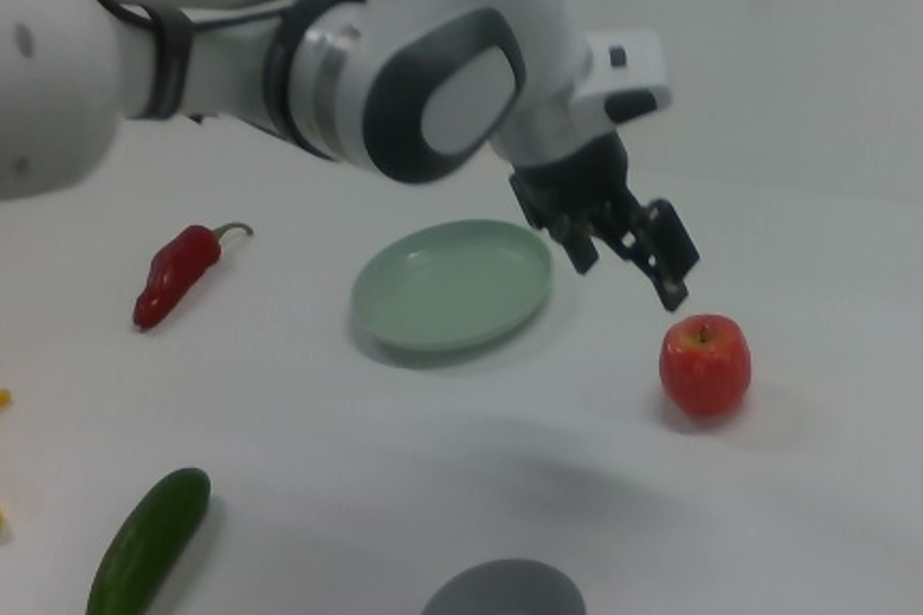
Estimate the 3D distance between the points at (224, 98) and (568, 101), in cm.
20.8
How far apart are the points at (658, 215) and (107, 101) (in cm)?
39.1
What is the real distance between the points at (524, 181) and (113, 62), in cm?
33.6
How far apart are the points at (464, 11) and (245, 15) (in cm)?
14.1
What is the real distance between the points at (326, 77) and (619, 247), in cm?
25.9
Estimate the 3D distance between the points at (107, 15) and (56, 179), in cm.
8.0
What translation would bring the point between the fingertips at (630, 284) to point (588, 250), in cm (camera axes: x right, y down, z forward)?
-3.2, -2.5, 2.1
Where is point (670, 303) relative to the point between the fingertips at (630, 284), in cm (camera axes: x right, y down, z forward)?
2.7, 1.2, -4.1
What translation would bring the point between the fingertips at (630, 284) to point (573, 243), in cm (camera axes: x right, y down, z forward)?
-4.3, -3.0, 0.7
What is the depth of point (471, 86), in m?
0.728
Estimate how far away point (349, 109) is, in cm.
71.6
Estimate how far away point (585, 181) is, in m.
0.853
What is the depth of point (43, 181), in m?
0.577
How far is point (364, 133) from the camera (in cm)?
71.5
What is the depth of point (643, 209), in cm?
87.2
